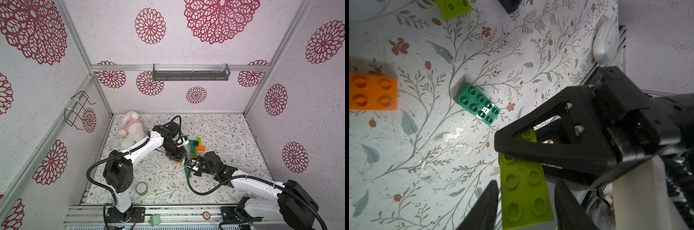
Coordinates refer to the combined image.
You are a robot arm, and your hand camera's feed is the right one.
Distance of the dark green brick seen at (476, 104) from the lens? ~199 millimeters
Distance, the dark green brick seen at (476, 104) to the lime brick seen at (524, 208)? ~153 millimeters
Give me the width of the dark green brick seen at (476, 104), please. ~32 millimeters
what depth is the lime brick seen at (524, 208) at ~80 millimeters
